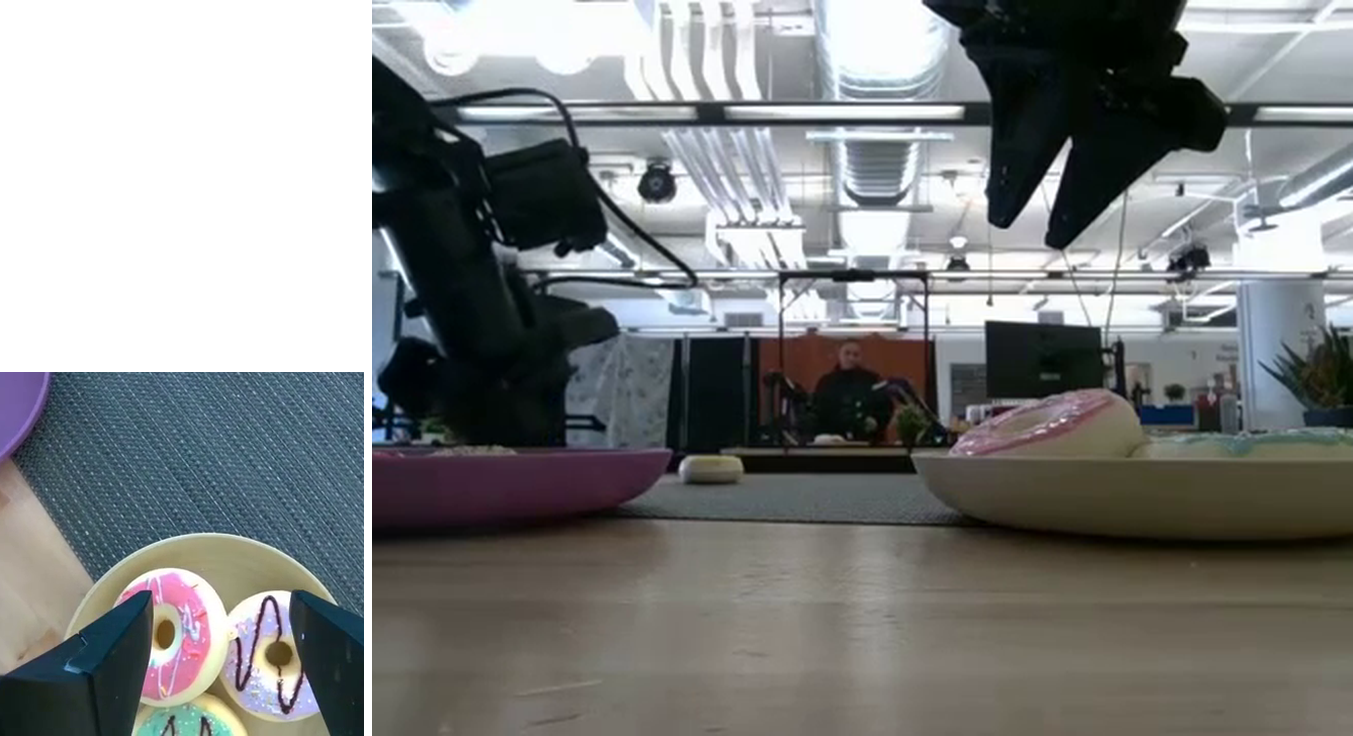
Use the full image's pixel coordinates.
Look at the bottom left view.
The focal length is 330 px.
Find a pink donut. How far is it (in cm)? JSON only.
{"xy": [170, 629], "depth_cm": 20.6}
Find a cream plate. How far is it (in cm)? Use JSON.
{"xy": [209, 548], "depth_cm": 22.8}
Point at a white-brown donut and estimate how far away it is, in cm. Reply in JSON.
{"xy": [270, 655], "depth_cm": 21.0}
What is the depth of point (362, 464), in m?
0.250
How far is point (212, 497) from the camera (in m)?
0.248
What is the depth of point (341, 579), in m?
0.239
